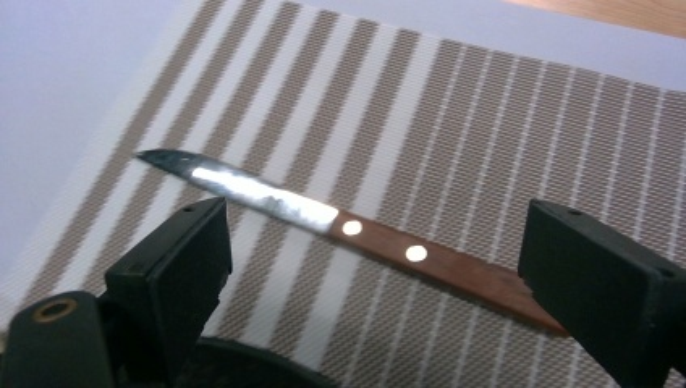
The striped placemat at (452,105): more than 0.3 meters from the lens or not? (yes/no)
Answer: no
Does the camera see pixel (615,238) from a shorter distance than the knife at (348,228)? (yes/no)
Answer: yes
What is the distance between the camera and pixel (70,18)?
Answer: 0.209 meters
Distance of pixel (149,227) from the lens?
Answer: 0.165 meters
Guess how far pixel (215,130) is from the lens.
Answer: 0.177 meters
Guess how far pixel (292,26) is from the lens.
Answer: 0.193 meters
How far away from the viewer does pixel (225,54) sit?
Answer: 0.191 meters
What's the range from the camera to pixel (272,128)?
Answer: 0.174 meters
